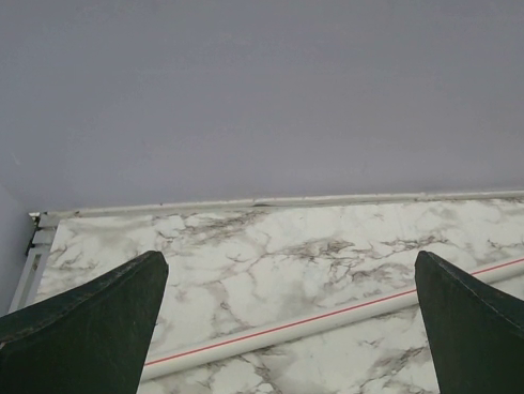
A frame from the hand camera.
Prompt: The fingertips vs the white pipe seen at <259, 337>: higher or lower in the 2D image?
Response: Higher

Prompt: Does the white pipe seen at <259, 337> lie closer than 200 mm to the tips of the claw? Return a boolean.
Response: False

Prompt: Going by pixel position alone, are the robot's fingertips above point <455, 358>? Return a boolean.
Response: True

